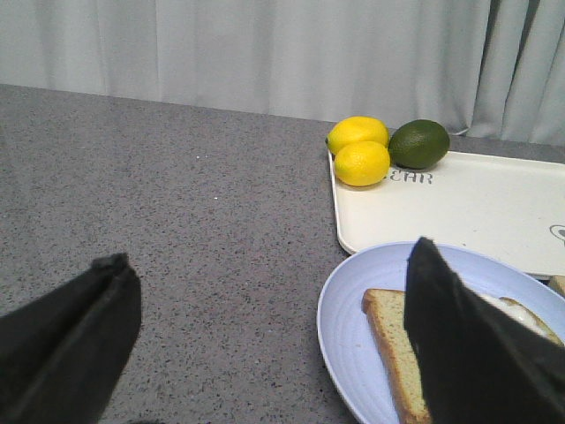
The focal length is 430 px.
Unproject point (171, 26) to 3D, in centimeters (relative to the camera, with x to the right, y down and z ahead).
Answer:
(-17.1, -25.5, 66.8)

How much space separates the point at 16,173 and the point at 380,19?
21.14 inches

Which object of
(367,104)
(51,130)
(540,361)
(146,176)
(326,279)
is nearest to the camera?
(540,361)

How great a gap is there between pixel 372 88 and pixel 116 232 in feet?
1.556

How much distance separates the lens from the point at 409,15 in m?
0.653

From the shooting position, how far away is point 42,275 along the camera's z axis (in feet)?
1.229

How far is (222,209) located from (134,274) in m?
0.387

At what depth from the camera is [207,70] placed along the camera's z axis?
70.4 centimetres

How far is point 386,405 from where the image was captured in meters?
0.296

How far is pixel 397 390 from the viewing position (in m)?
0.292

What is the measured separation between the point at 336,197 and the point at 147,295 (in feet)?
0.790

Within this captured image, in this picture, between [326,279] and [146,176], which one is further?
[146,176]

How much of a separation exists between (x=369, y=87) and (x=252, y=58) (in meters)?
0.197

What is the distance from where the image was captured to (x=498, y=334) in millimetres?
75

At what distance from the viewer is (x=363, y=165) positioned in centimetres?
52.6

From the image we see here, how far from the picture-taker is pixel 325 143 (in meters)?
0.661

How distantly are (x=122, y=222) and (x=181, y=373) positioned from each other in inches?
7.66

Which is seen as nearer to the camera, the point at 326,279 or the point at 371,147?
the point at 326,279

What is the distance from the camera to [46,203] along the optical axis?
1.513 ft

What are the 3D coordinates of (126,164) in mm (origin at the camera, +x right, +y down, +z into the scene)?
(-197, -35, 548)

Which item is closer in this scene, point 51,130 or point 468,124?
point 51,130

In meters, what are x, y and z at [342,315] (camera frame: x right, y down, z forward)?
(0.049, 0.102, 0.358)

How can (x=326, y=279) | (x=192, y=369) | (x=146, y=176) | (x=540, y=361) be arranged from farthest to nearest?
(x=146, y=176), (x=326, y=279), (x=192, y=369), (x=540, y=361)
